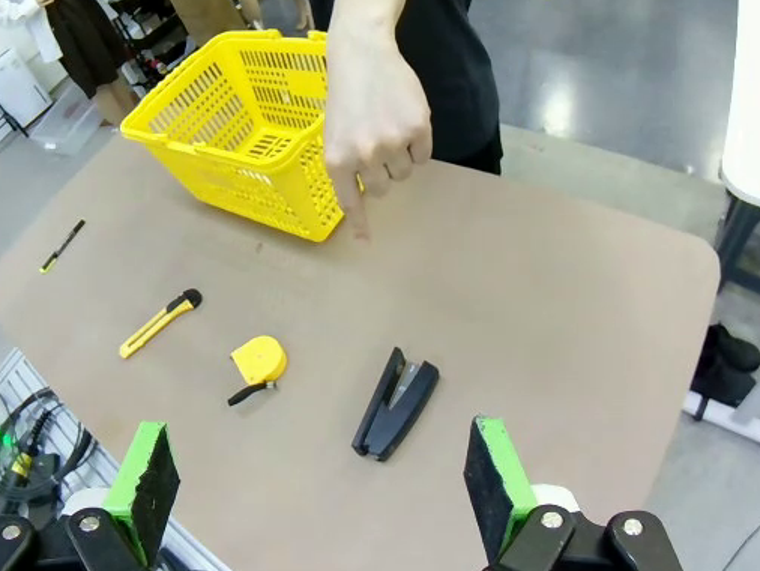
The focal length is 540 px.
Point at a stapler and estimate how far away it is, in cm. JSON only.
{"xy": [406, 385], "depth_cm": 57.1}
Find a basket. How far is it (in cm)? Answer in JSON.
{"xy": [232, 122], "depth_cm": 91.3}
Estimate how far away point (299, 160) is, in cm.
60.9
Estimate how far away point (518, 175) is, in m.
1.92
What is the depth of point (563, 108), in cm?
206.3
